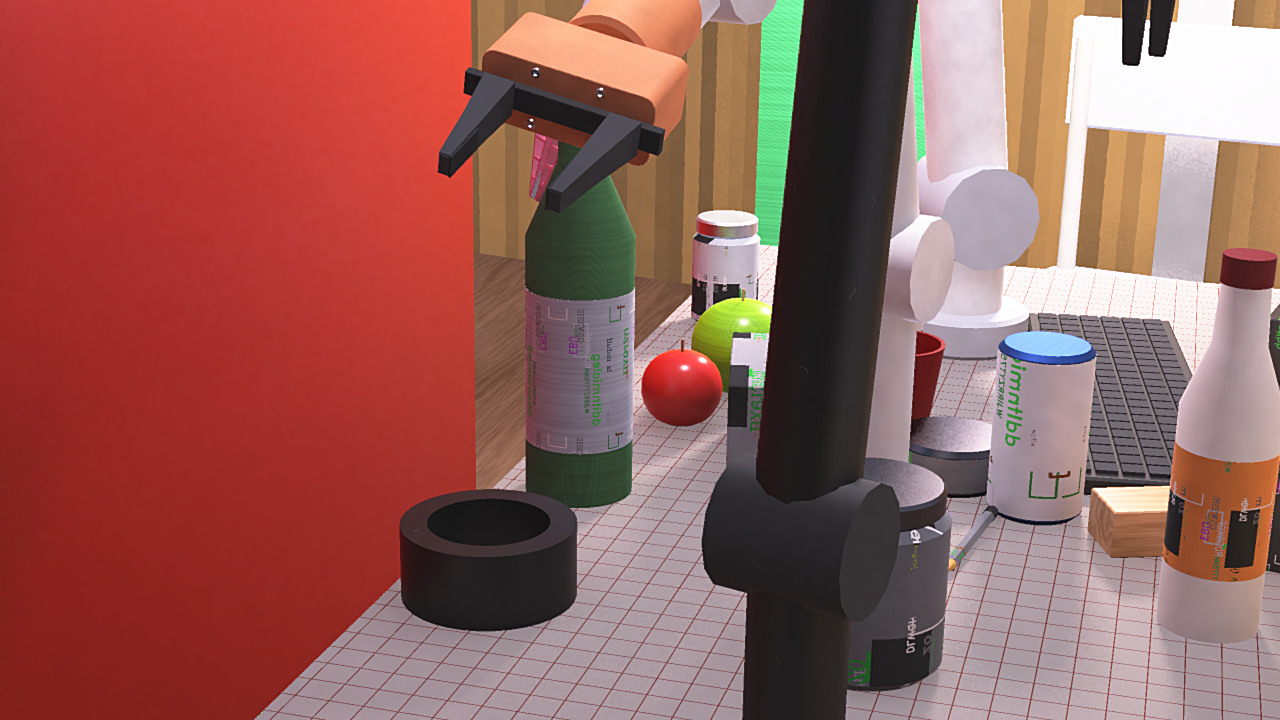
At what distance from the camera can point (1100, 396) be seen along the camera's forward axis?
59.16 inches

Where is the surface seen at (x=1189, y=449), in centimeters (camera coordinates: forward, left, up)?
(108.5, -32.1, -5.2)

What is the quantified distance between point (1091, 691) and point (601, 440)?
39.0cm

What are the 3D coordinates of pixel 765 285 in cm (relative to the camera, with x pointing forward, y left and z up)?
(187.0, -12.7, 7.5)

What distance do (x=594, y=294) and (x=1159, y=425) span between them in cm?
47.8

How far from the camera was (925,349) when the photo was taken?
4.715ft

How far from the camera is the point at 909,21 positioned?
71.2cm

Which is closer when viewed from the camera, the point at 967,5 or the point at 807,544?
the point at 807,544

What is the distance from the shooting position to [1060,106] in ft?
13.187

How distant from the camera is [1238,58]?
8.913ft

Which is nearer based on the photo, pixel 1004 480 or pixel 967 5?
pixel 1004 480

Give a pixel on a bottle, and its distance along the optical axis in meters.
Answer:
(580, 347), 1.257 meters

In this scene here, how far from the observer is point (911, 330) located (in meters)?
1.206

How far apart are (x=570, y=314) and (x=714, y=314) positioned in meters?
0.284

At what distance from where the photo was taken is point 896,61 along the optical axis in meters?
0.710

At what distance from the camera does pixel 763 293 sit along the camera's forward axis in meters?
1.840

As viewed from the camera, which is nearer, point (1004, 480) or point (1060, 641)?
point (1060, 641)

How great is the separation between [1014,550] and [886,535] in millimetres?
501
